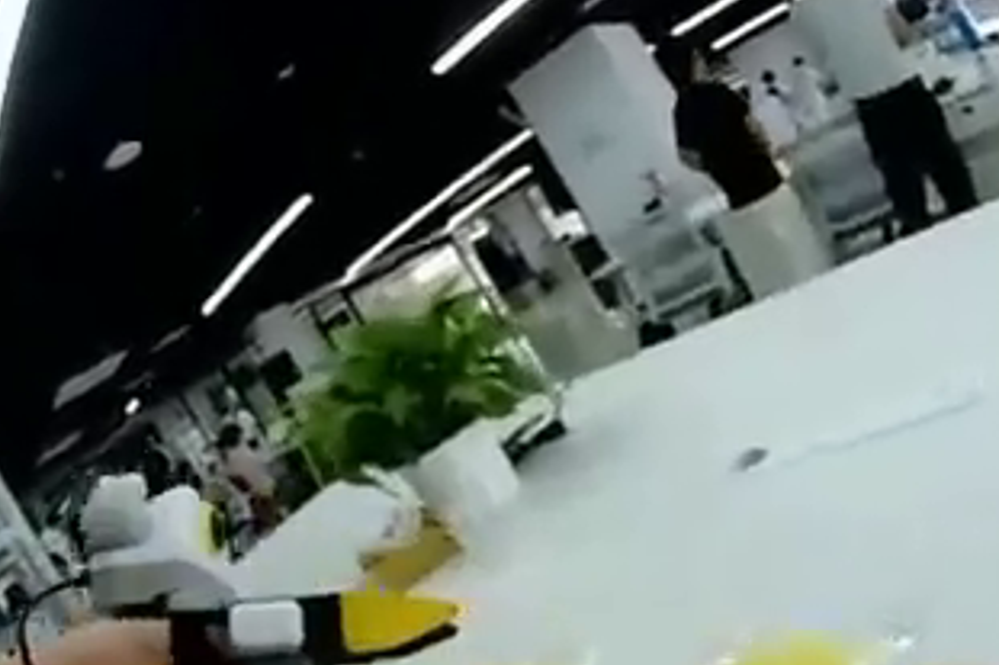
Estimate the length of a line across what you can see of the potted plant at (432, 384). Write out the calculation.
Real size ≈ 26.4 cm
Edges: (400, 471), (466, 297)
Size in pixels = √((466 - 400)² + (471 - 297)²) = 186 px
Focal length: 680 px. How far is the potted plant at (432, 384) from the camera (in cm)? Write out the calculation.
Distance from the camera = focal length · real size / size in pixels = 680 · 26.4 / 186 = 96.5 cm
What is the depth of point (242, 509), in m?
5.40
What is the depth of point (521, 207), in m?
5.73
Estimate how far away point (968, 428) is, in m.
0.46
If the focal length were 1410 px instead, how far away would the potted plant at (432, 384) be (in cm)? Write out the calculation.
Distance from the camera = focal length · real size / size in pixels = 1410 · 26.4 / 186 = 200.1 cm
